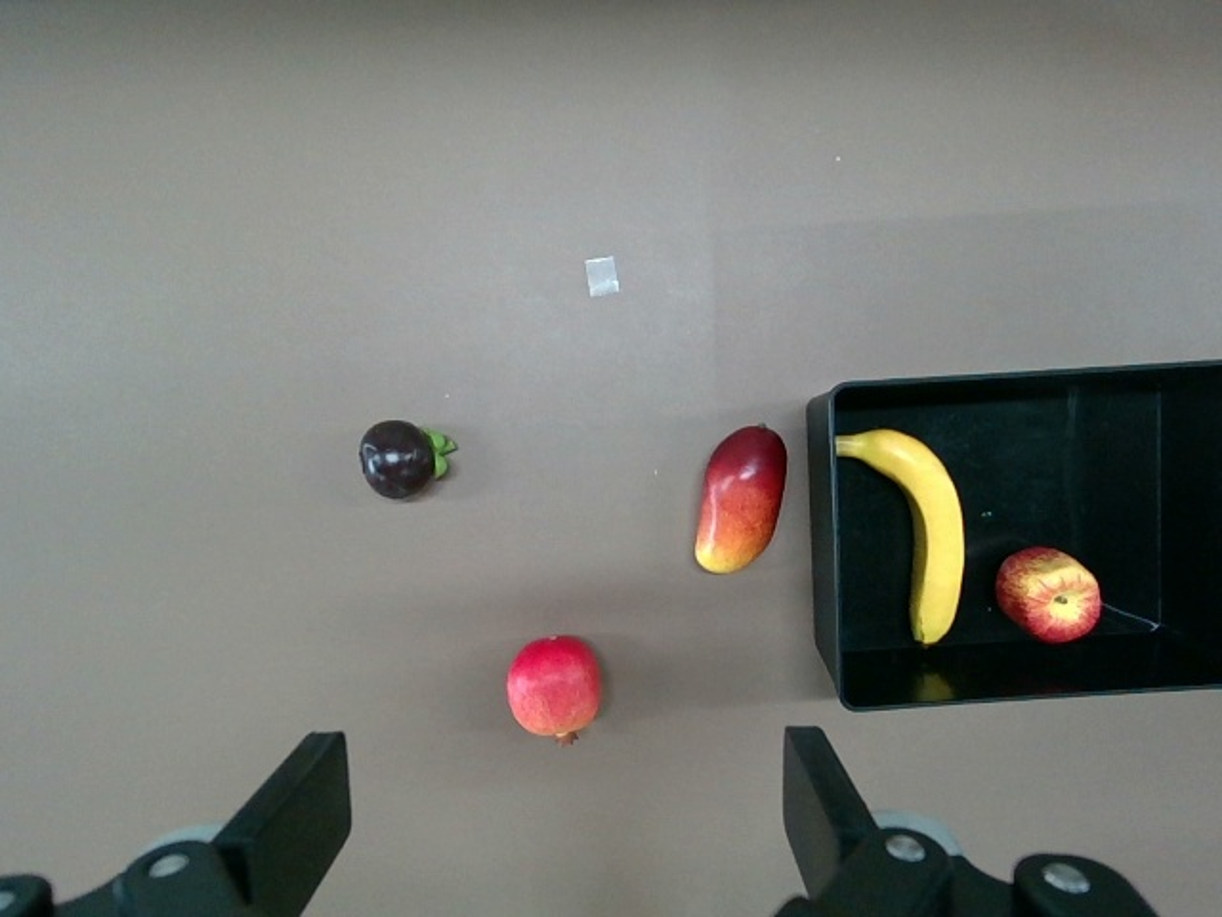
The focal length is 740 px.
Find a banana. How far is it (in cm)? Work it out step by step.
Location: (892, 453)
Opposite edges: (878, 429), (956, 612)
Apparent span = sqrt((956 - 878)**2 + (612 - 429)**2) = 199 px
Actual span ~ 16.2 cm
Depth = focal length * actual span / apparent span = 740 * 16.2 / 199 = 60.2 cm
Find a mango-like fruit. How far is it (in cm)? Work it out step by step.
Location: (745, 476)
Opposite edges: (731, 573), (751, 427)
Apparent span = sqrt((751 - 731)**2 + (573 - 427)**2) = 147 px
Actual span ~ 11.7 cm
Depth = focal length * actual span / apparent span = 740 * 11.7 / 147 = 58.9 cm
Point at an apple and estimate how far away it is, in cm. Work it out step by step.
Location: (1051, 597)
Opposite edges: (1019, 623), (1080, 563)
Apparent span = sqrt((1080 - 1019)**2 + (623 - 563)**2) = 86 px
Actual span ~ 6.6 cm
Depth = focal length * actual span / apparent span = 740 * 6.6 / 86 = 56.8 cm
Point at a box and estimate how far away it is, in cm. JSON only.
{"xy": [1089, 463], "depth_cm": 62.6}
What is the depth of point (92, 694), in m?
0.636
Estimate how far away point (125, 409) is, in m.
0.616
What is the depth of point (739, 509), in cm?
57.3
